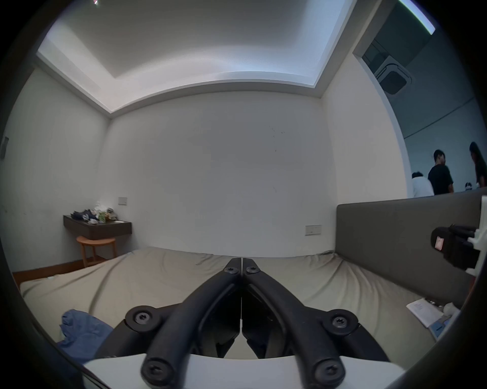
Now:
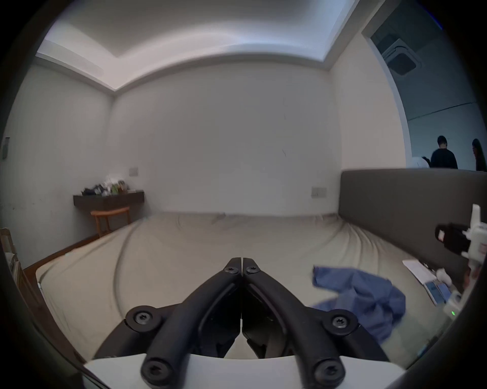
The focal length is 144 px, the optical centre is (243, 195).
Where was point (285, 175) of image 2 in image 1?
[276, 214]
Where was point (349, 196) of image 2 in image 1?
[346, 232]
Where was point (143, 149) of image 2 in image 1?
[133, 180]
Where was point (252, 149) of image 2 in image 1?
[241, 187]
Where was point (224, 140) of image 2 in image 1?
[212, 176]
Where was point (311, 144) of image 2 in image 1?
[304, 179]
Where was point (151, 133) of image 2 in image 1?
[141, 164]
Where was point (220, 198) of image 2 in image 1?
[207, 237]
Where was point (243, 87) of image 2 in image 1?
[234, 120]
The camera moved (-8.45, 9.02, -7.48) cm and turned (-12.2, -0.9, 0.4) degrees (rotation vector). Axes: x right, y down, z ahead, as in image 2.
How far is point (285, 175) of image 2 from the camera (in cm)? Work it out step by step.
In image 1: (276, 214)
Lens distortion: small
Without the rotation = (276, 214) rotated by (12.2, 0.9, -0.4) degrees = (278, 183)
Shift in y = 183 − 175 = 8 px, too small to triangulate
Depth ≈ 138.5 cm
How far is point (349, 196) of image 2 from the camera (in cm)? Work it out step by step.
In image 1: (346, 232)
Lens distortion: too large to triangulate
Depth ≈ 114.2 cm
